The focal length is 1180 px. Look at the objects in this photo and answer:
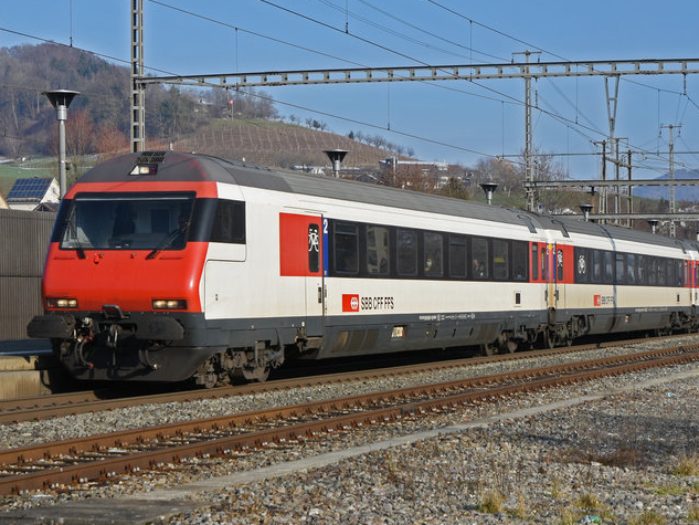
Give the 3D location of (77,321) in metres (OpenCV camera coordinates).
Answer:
(-3.80, 0.82, 16.63)

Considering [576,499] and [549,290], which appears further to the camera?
[549,290]

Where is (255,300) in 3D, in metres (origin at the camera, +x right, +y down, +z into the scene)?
(-1.38, 0.55, 17.41)

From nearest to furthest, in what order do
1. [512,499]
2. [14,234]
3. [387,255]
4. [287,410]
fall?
[512,499]
[287,410]
[387,255]
[14,234]

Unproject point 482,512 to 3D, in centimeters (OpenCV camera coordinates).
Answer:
(104, 195, 931)

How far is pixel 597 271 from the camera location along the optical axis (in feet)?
106

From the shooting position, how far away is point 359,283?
2021cm

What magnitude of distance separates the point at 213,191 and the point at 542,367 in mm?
9727

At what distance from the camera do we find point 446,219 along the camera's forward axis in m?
23.8

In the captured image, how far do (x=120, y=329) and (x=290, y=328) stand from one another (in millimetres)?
2920

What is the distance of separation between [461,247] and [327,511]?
15399 millimetres

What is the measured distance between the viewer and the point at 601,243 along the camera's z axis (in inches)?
1283

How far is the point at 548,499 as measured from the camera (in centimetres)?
995

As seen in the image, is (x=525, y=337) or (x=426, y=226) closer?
(x=426, y=226)

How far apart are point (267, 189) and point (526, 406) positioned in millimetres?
5015

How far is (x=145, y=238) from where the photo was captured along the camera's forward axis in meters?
16.7

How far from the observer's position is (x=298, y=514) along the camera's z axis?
901 cm

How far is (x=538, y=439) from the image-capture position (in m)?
13.5

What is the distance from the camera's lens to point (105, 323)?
16.5 meters

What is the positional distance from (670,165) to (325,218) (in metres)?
44.7

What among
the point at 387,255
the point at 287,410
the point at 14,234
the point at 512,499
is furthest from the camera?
the point at 14,234

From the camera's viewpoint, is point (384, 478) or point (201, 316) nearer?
point (384, 478)

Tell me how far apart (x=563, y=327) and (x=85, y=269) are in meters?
16.5
